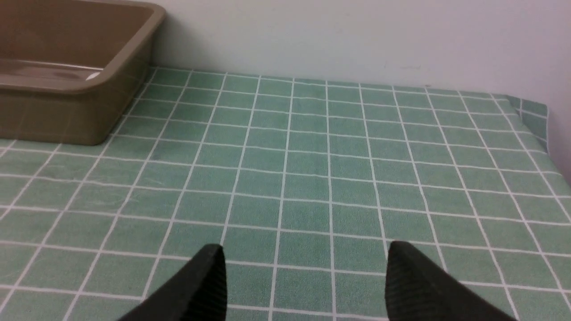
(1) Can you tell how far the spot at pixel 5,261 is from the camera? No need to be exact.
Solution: ~31 cm.
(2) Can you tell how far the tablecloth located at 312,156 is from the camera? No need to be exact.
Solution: ~44 cm.
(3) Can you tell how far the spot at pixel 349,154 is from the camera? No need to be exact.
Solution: ~45 cm.
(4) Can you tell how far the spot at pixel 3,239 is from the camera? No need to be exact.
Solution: ~33 cm.
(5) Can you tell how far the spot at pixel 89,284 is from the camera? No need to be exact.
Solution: ~30 cm.
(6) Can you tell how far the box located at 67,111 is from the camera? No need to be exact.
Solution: ~39 cm.
